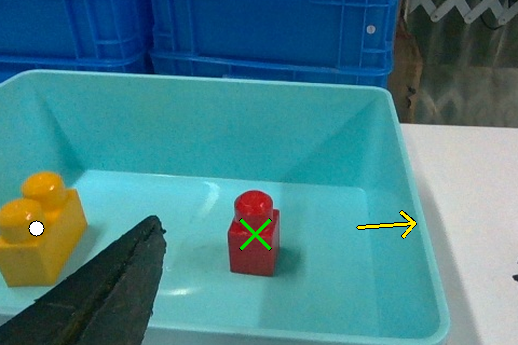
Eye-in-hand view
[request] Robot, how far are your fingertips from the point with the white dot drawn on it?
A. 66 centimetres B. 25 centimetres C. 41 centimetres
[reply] B
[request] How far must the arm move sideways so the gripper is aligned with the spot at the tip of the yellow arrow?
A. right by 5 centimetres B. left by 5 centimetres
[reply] A
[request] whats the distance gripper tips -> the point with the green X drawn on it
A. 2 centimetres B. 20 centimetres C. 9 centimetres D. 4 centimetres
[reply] B
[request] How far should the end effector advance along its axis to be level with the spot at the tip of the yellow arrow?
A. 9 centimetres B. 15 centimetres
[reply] A
